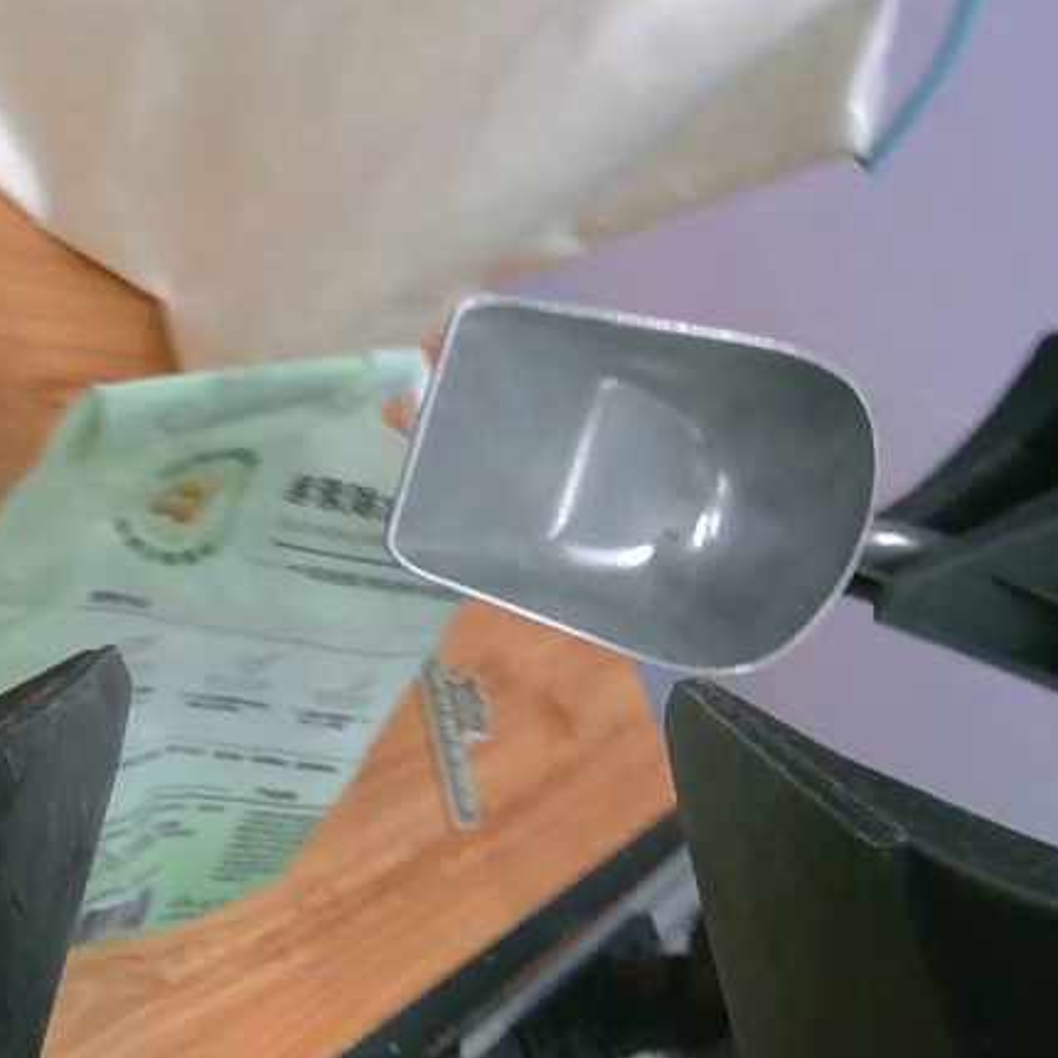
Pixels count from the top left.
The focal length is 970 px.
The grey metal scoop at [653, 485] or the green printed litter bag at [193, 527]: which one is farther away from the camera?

the green printed litter bag

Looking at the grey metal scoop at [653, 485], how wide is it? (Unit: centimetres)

7.4 cm

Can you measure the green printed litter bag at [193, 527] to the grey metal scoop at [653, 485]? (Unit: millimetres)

137 mm

